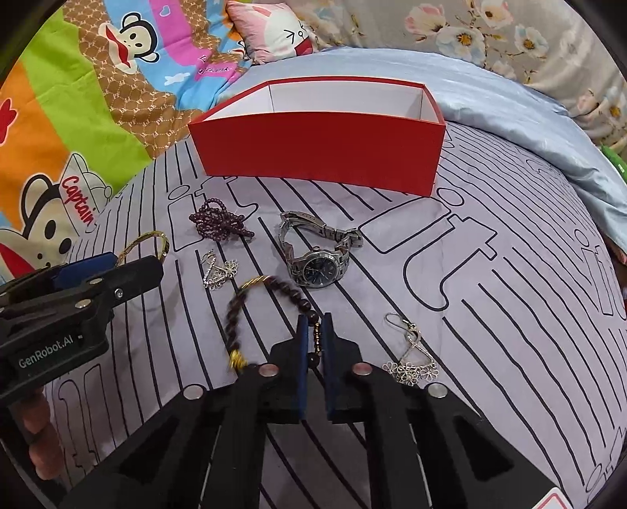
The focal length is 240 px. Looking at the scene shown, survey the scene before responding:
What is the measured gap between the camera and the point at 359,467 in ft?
0.266

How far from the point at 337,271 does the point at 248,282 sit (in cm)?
5.5

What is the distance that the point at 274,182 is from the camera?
8.23 inches

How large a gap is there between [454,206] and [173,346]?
0.748 ft

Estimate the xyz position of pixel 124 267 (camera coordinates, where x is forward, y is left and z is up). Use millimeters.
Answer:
(95, 96, -2)

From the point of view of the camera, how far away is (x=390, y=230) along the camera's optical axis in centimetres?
16.2

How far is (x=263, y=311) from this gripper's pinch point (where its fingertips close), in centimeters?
3.3

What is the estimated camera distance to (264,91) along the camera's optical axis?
28.6 centimetres

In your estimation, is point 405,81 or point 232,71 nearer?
point 405,81

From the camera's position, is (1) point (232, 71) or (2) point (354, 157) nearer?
(2) point (354, 157)

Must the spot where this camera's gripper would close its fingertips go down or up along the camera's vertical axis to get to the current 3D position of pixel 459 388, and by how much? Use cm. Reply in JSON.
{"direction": "down", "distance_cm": 2.7}

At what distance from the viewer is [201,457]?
47 mm

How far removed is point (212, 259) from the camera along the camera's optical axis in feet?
0.537

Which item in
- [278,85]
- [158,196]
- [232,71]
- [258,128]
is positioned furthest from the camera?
[232,71]

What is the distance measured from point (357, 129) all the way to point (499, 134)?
0.302 meters

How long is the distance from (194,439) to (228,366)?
0.238 feet

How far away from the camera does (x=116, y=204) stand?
9.27 inches

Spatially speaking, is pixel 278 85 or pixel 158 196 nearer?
pixel 158 196

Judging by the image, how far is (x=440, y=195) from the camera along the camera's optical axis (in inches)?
7.07

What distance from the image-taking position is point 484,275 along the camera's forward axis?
0.132 meters

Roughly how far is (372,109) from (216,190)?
23.6 centimetres

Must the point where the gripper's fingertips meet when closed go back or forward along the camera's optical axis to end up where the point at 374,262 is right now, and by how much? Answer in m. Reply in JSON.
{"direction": "forward", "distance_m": 0.020}

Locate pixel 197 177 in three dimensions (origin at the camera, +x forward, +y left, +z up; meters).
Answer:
(0.239, 0.132, 0.097)

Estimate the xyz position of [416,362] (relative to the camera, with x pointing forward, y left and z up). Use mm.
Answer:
(110, -52, -51)

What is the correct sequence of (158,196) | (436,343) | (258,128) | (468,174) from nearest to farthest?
(436,343)
(258,128)
(468,174)
(158,196)

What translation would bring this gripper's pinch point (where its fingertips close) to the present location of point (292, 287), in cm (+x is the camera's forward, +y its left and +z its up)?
(1.5, 1.5, 2.2)

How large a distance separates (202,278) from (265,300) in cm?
5.2
